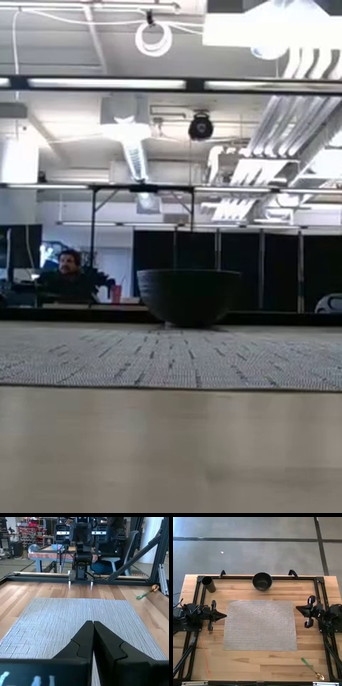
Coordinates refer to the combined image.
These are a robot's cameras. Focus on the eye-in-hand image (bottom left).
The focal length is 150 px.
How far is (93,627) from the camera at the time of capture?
0.094m

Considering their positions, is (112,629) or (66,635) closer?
(66,635)

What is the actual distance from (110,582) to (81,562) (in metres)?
0.175

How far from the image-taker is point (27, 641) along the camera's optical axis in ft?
1.147

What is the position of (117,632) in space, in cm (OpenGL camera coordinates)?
(8.5, -8.1, -39.7)

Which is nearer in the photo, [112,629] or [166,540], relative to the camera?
[112,629]

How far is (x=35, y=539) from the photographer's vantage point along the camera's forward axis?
4616 mm

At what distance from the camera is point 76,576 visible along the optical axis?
2.457 ft

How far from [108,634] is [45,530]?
4.991m

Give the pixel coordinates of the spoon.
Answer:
(146, 593)

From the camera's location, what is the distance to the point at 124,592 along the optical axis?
26.31 inches

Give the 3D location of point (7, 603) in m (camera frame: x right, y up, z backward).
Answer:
(-0.268, -0.007, -0.520)

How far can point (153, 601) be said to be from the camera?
59.5 cm

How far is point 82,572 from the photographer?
735mm

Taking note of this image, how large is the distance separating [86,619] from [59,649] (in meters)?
0.144

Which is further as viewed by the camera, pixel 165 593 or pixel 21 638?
pixel 165 593

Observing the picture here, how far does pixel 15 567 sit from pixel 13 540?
3.582 feet

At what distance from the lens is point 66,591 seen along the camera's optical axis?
0.649 metres
